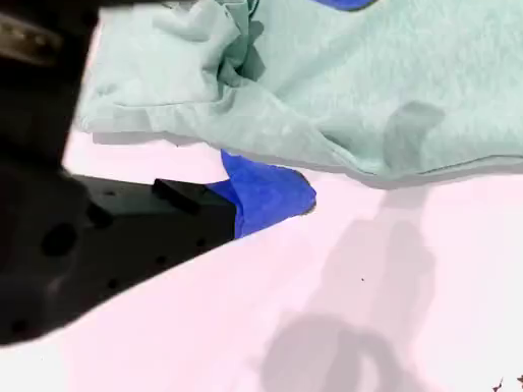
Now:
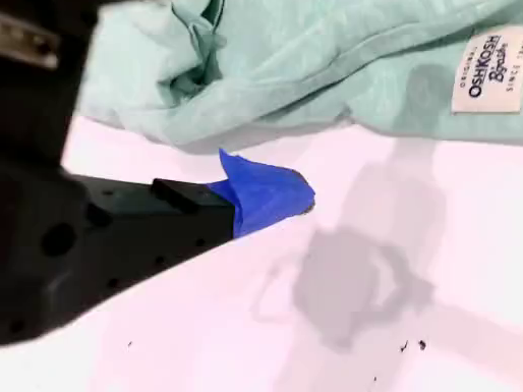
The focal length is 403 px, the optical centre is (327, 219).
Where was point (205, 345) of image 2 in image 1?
out of view
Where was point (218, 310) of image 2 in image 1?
[240, 368]
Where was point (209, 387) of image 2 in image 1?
out of view
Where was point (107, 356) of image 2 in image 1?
out of view
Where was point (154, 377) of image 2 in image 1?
out of view
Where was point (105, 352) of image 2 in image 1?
out of view
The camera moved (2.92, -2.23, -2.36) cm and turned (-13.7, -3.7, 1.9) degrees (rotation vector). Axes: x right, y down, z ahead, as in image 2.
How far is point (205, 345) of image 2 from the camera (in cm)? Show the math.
Same point in image 1: out of view, so can't triangulate
Estimated depth ≈ 19.1 cm
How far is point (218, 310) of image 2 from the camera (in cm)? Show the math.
Same point in image 1: (240, 368)
Lens distortion: small
Corrected for the turn = (240, 368) rotated by (13.7, 3.7, -1.9) degrees = (274, 267)
Shift in x = 274 - 218 = 56 px
Pixels from centre = 274 - 327 = -53 px
Depth = (focal length × move right - pixels from centre × move ahead) / shift = (403 × 2.92 - (-53) × (-2.36)) / 56 = (1176.76 - 125.08) / 56 = 1051.68 / 56 = 18.8 cm
